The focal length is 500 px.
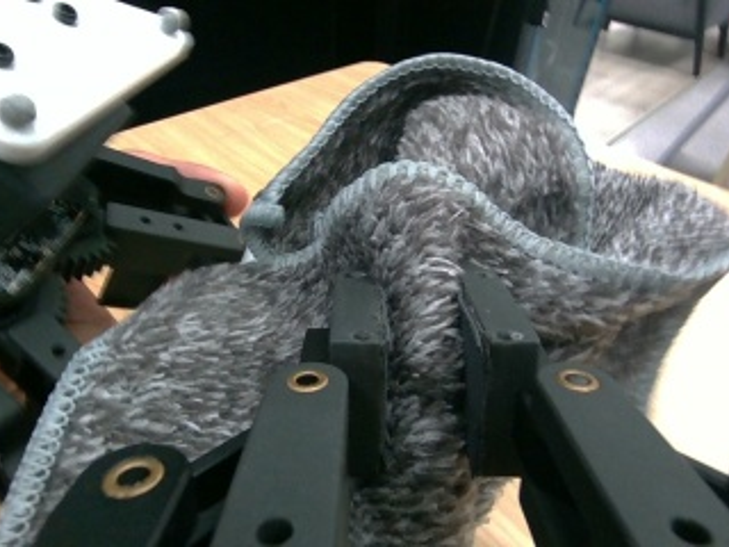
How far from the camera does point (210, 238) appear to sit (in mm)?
163

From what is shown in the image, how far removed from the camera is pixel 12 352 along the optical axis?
0.382 feet

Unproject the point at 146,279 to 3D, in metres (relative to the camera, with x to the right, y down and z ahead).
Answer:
(-0.071, 0.002, 0.163)

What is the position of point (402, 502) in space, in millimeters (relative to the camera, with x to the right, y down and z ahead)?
(6, 38, 82)

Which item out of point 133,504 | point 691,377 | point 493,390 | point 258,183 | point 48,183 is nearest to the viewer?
point 133,504

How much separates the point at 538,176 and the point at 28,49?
10.7 cm

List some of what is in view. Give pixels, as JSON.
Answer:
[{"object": "cloth", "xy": [484, 172]}]

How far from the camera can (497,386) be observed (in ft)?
0.237

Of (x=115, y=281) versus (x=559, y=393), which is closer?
(x=559, y=393)

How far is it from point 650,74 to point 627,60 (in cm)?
22.7

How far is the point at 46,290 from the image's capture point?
0.124 m

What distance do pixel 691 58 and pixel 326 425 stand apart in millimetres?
3676

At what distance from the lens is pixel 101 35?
0.099 m

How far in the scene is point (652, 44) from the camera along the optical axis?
3.062 m

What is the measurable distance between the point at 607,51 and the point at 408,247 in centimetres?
342.9

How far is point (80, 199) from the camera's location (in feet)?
0.440

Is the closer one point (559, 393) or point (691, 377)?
point (559, 393)

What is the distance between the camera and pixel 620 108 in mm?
2234
